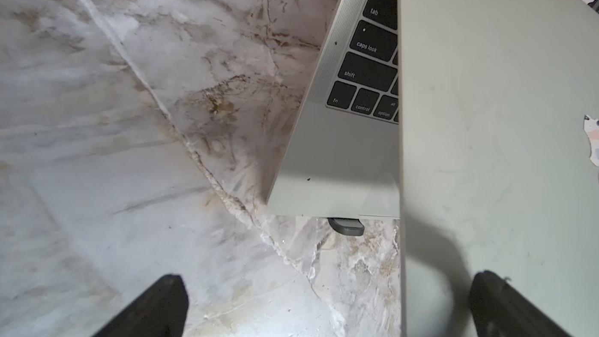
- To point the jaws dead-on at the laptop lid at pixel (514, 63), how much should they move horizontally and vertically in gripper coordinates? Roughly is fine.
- 9 centimeters to the right and 5 centimeters up
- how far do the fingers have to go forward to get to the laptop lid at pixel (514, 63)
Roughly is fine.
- 8 centimeters
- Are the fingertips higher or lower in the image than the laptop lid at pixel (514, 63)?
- lower
